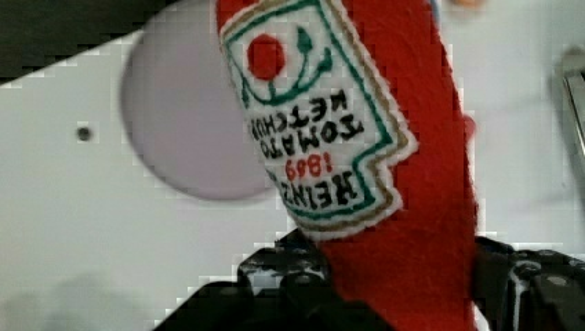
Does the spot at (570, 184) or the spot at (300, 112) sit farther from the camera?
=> spot at (570, 184)
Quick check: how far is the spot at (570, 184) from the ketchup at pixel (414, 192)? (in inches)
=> 19.8
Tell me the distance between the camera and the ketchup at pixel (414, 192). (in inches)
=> 4.9
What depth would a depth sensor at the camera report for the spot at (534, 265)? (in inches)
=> 4.8
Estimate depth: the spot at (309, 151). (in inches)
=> 4.9
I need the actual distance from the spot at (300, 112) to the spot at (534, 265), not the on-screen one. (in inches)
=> 3.2
